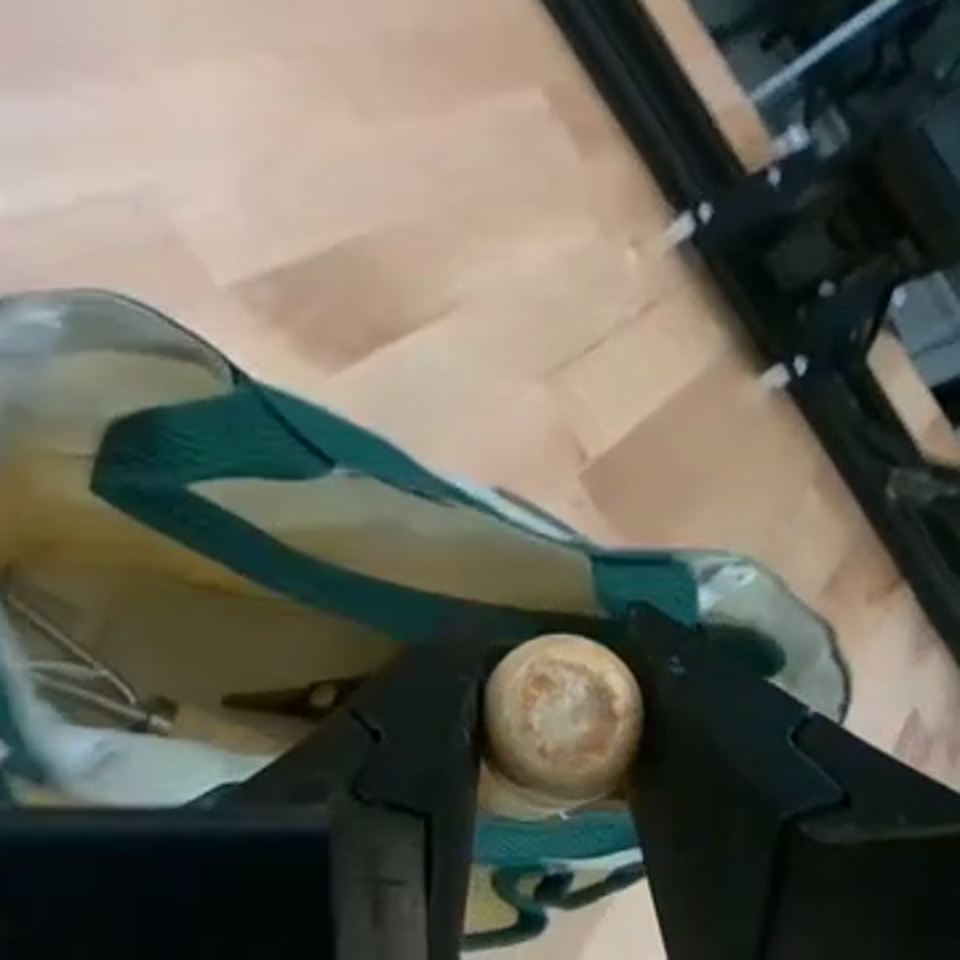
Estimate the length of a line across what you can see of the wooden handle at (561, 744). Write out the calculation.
Real size ≈ 1.8 cm
Edges: (559, 810), (565, 634)
Apparent size = √((565 - 559)² + (810 - 634)²) = 176 px
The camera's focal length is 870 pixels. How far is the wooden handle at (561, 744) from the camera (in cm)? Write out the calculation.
Depth = focal length × real size / apparent size = 870 × 1.8 / 176 = 8.9 cm
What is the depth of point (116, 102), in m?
0.331
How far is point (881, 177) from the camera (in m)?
0.448
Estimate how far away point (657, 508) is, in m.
0.440
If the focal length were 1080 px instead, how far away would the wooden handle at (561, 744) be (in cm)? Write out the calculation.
Depth = focal length × real size / apparent size = 1080 × 1.8 / 176 = 11.0 cm
